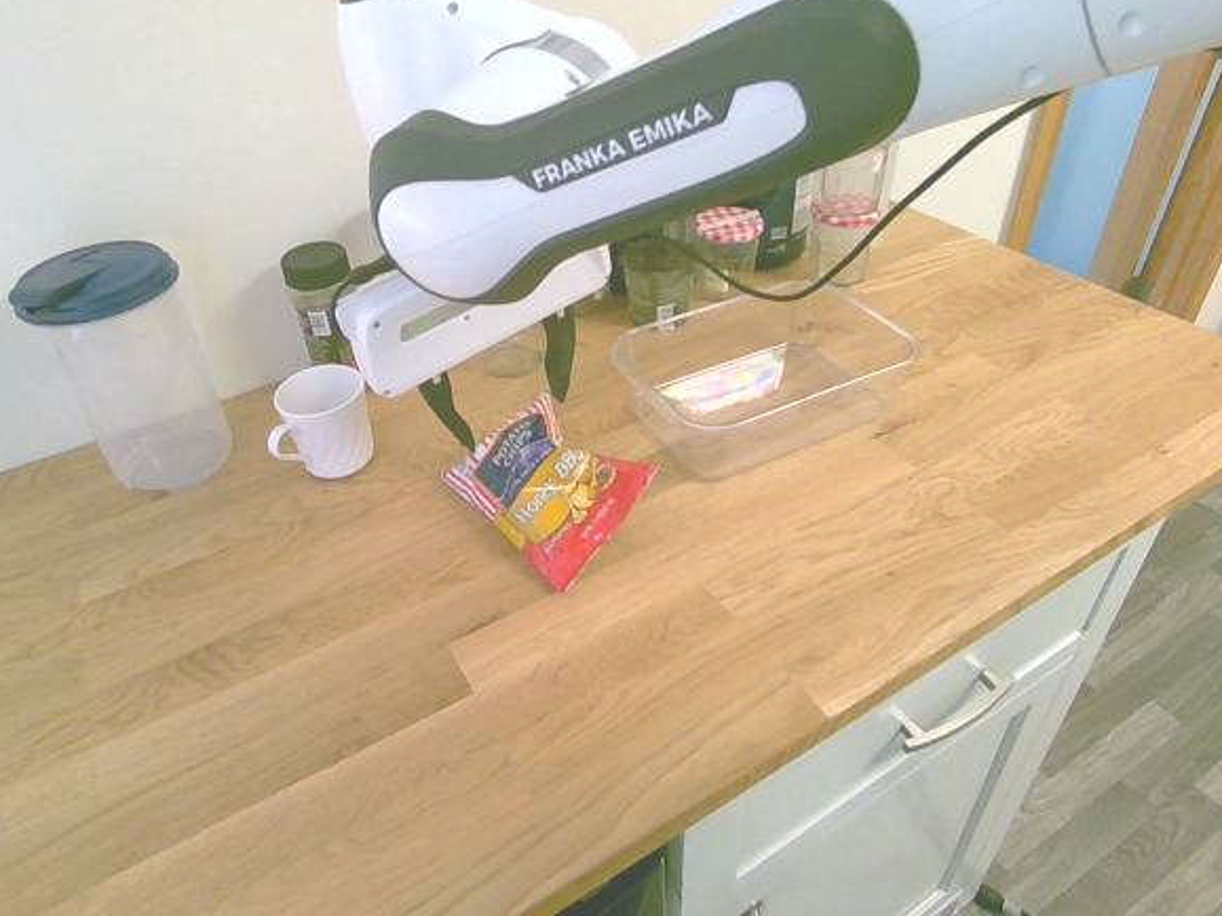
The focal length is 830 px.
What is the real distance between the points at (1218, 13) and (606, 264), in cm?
40.4
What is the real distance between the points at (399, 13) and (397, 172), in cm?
10.8
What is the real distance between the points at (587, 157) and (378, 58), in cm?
17.5
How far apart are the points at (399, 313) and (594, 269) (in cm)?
15.4
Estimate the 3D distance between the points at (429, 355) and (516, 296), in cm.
19.1
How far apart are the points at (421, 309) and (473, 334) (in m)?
0.050
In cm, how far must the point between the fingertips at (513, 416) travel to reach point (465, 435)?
5.2
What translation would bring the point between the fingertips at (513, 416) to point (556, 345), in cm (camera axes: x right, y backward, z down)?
3.5, 3.6, -5.7
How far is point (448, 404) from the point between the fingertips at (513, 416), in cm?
7.9
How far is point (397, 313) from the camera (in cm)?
54.6
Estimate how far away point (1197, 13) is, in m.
0.256
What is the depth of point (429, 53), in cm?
43.8
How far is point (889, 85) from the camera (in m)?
0.279
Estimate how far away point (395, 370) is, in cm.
57.1
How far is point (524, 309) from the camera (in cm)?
60.4
